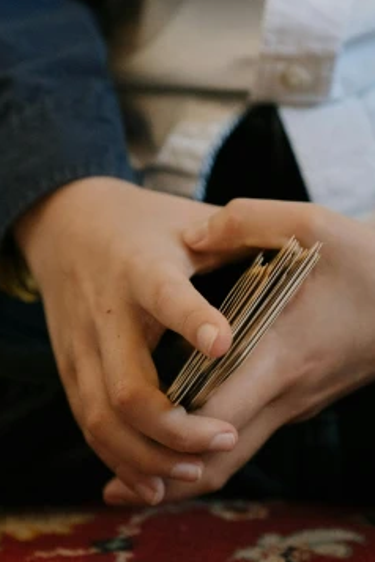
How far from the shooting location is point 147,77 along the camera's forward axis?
99cm

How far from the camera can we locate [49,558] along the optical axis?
31.0 inches

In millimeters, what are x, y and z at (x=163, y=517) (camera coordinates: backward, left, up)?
(-861, 17, -168)

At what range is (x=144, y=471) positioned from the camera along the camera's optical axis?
713 mm

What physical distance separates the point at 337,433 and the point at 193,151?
9.4 inches

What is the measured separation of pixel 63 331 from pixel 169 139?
23 centimetres

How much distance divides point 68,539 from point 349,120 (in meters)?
0.37

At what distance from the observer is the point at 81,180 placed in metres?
0.83

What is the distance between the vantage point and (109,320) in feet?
2.34

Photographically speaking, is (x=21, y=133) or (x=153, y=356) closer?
(x=153, y=356)

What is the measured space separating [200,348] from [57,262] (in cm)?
20

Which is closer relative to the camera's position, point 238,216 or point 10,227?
point 238,216

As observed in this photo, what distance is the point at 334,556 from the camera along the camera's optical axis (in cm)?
79

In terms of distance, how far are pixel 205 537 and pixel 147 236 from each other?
222 mm

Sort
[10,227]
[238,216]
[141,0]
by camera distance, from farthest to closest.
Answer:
[141,0]
[10,227]
[238,216]

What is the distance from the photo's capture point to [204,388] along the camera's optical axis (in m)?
0.67

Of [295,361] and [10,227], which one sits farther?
[10,227]

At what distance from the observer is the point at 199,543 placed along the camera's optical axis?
0.81m

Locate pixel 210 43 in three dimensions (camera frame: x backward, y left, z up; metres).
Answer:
(-0.95, -0.02, 0.18)

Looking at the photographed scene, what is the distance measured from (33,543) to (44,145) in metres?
0.28

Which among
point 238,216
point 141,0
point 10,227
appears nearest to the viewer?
point 238,216

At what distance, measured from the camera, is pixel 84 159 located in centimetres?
84

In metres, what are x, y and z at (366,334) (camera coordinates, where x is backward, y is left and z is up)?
(-0.75, -0.11, -0.03)
